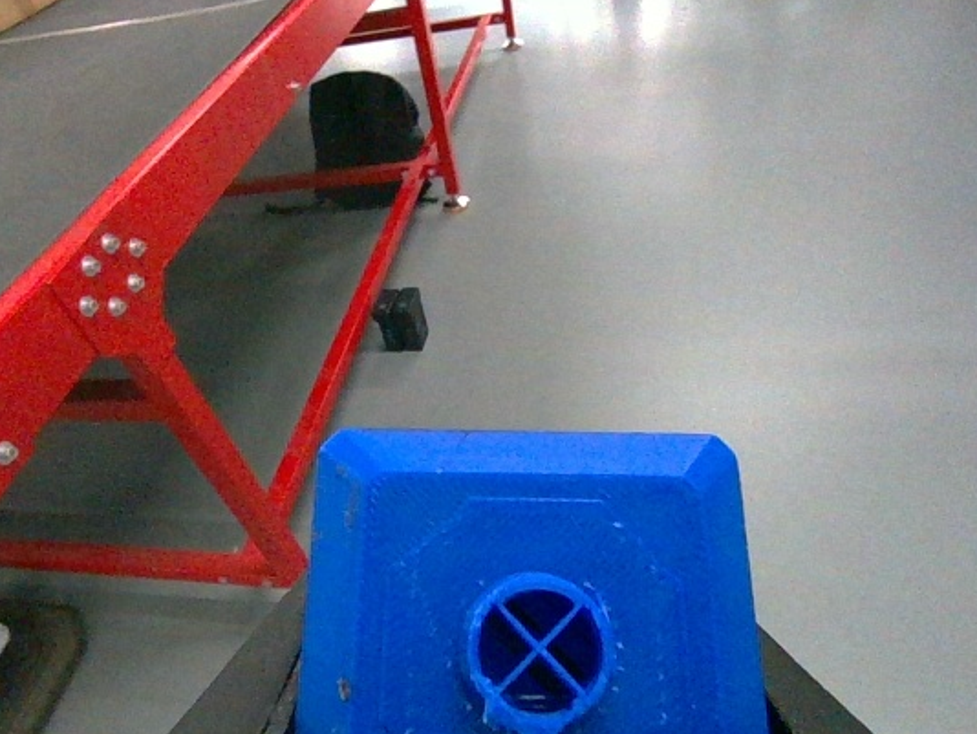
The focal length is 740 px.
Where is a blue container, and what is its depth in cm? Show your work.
Location: (533, 637)
Opposite edges: (306, 629), (754, 629)
Span in the image = 754 − 306 = 448 px
True span ≈ 4.2 cm
Distance from the camera = focal length × true span ÷ span in the image = 740 × 4.2 ÷ 448 = 6.9 cm
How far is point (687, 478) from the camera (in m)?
0.068
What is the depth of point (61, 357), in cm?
70.4
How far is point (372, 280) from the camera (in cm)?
179.8
